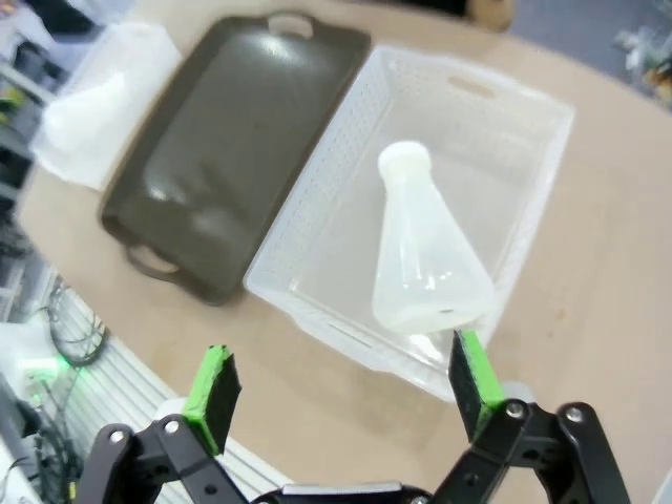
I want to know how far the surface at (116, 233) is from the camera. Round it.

Its depth is about 48 cm.

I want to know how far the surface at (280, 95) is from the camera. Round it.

Its depth is about 47 cm.

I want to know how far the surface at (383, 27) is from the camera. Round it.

Its depth is about 46 cm.

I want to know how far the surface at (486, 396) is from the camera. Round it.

Its depth is about 10 cm.

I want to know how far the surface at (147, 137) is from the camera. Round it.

Its depth is about 51 cm.

